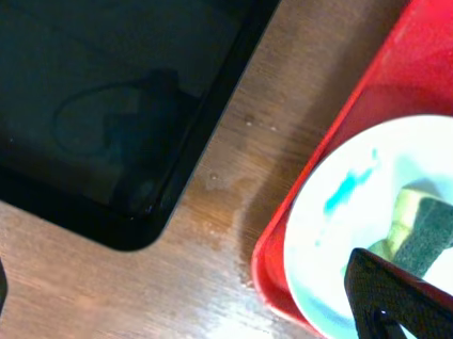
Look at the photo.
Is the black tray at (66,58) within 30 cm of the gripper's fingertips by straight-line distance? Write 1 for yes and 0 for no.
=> 1
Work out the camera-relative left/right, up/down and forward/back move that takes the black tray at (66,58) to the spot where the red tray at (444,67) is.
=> right 27.2 cm / down 0.2 cm / forward 1.6 cm
